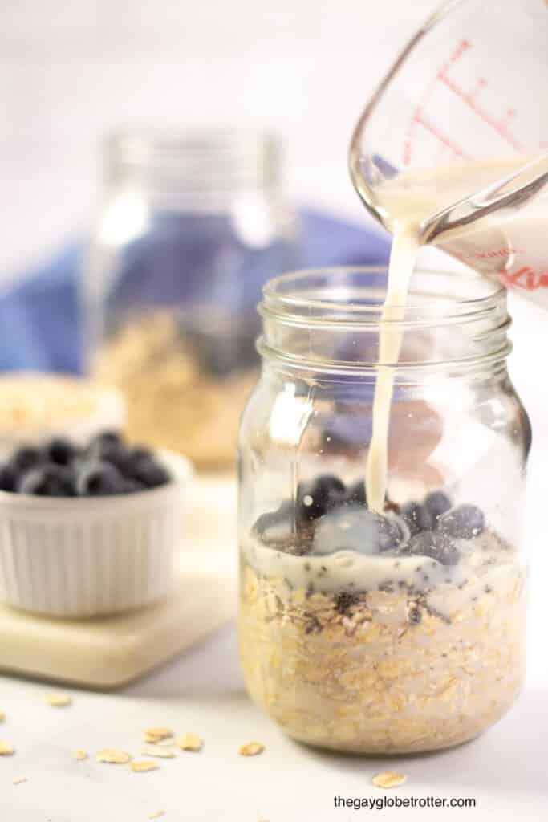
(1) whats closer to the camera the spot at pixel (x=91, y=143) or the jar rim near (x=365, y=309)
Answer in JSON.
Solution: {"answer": "jar rim near (x=365, y=309)"}
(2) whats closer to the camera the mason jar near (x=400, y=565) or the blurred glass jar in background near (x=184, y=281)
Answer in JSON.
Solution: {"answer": "mason jar"}
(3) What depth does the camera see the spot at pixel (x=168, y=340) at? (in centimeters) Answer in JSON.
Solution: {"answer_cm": 73.8}
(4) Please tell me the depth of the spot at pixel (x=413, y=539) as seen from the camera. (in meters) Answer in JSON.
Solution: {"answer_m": 0.477}
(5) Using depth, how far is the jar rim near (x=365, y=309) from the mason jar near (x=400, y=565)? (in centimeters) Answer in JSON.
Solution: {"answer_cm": 6.7}
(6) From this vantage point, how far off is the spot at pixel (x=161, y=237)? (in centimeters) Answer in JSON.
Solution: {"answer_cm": 75.0}
